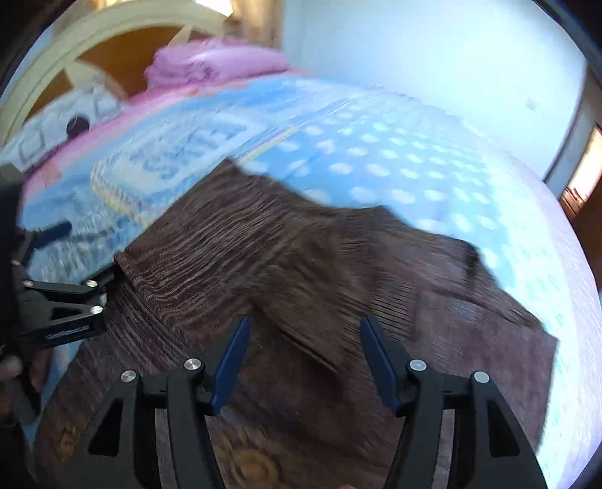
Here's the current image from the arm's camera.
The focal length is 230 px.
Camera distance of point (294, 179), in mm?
254 mm
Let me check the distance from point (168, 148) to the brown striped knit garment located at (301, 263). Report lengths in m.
0.291 m
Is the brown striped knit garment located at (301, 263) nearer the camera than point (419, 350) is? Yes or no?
no
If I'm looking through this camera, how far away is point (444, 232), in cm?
22.6 cm
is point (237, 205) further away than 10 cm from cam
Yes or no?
yes
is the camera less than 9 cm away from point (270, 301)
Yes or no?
no
